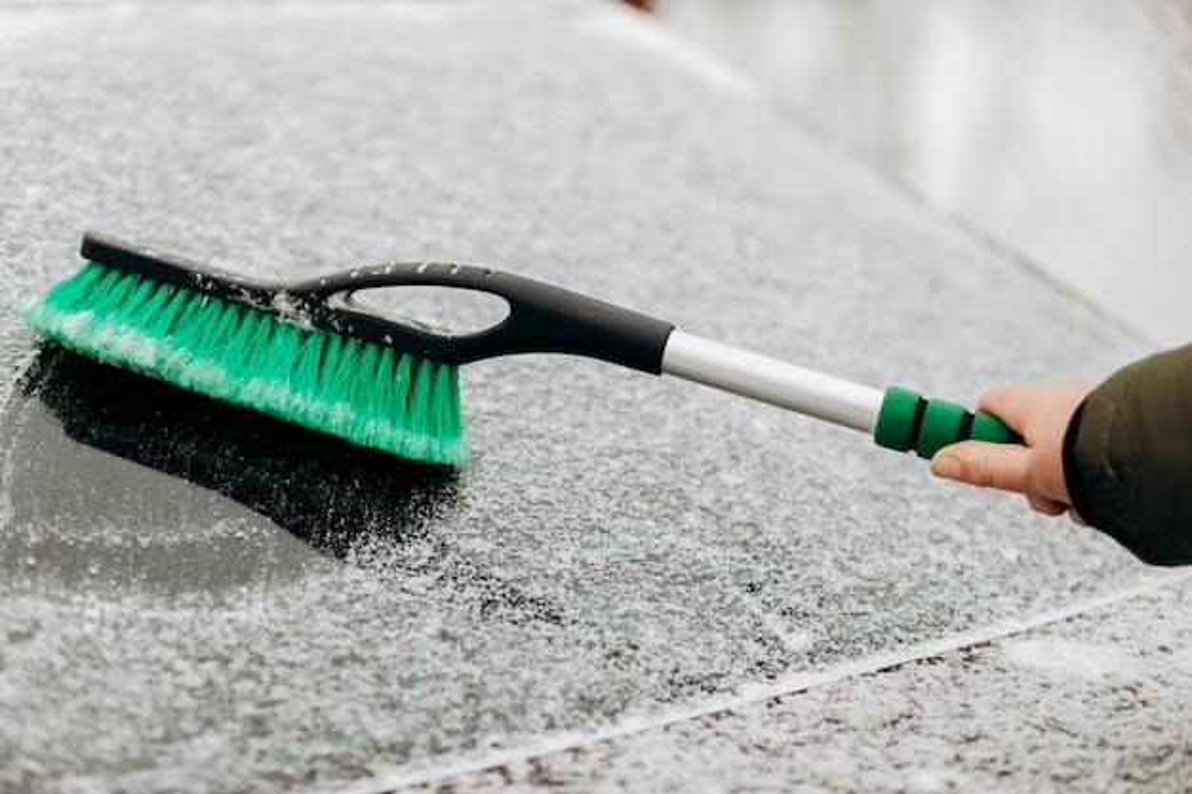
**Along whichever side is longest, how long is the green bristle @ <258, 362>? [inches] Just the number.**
9.7

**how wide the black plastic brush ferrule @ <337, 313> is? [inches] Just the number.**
1.8

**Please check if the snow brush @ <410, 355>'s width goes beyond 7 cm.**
yes

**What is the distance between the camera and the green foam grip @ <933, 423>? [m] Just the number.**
0.899

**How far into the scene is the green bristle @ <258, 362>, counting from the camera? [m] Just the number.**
0.957

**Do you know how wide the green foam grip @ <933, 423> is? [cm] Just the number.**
2.9

